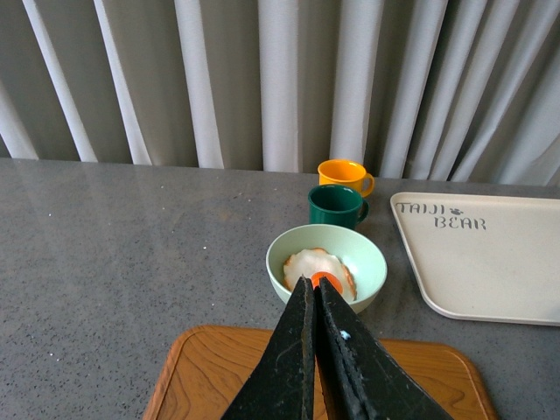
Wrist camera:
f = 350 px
In the depth comparison of point (x=345, y=346) and point (x=15, y=31), the closer one is point (x=345, y=346).
In the depth comparison of point (x=340, y=217) and point (x=236, y=44), the closer one is point (x=340, y=217).
In the depth comparison of point (x=444, y=252) and point (x=475, y=164), the closer one is point (x=444, y=252).
Relative to the camera, point (x=523, y=253) sits at a depth of 475 mm.
Measured point to point, point (x=236, y=44) and point (x=523, y=253) are 539 mm apart.
